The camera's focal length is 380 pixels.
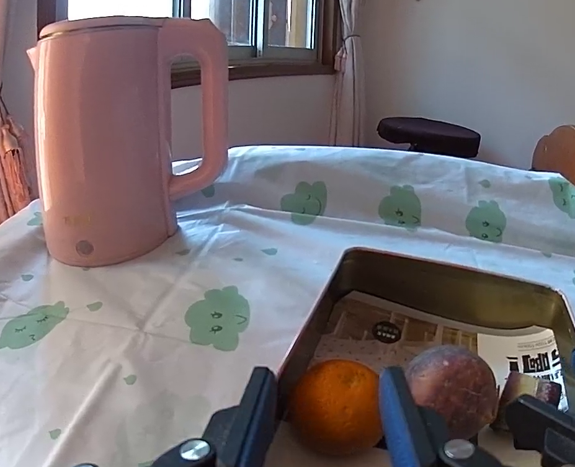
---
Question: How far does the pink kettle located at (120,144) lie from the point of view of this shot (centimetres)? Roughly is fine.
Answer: 29 cm

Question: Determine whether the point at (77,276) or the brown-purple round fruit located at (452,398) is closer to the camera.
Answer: the brown-purple round fruit located at (452,398)

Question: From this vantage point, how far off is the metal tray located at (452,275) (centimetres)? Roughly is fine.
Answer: 22 cm

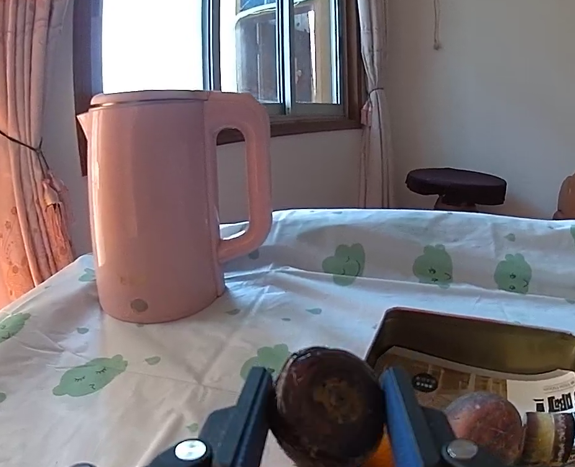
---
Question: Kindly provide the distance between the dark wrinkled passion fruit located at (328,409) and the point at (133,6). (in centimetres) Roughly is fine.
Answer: 139 cm

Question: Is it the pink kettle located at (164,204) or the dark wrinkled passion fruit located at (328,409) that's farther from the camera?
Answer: the pink kettle

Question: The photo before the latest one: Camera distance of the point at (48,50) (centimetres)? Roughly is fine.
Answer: 24 cm

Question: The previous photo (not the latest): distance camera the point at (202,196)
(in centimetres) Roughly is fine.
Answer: 41 cm

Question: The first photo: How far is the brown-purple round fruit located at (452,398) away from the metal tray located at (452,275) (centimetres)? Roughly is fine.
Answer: 11 cm

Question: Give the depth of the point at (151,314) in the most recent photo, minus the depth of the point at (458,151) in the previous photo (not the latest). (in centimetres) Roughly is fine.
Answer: -155 cm

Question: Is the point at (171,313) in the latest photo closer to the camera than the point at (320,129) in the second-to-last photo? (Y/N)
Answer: Y

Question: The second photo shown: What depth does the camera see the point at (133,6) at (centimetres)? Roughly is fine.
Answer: 106 cm

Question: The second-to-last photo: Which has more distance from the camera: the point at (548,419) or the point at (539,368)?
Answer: the point at (539,368)

